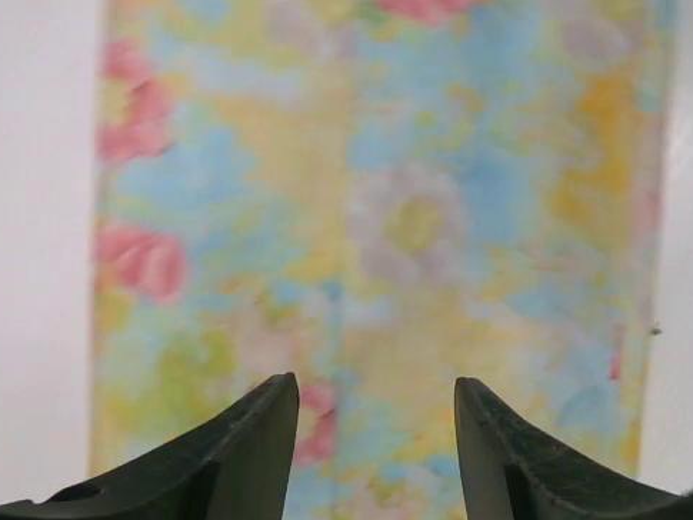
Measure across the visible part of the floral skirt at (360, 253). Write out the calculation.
Actual size ≈ 23.7 cm
Endpoints: (95, 246), (655, 261)
Size in the image = √((655 − 95)² + (261 − 246)²) = 560 px
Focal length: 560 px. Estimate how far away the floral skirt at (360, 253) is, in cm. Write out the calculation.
Depth = focal length × actual size / size in the image = 560 × 23.7 / 560 = 23.7 cm
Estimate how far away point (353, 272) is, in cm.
23.4
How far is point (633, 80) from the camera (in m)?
0.22
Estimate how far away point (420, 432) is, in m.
0.25
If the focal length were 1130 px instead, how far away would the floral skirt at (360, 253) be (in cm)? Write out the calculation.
Depth = focal length × actual size / size in the image = 1130 × 23.7 / 560 = 47.8 cm
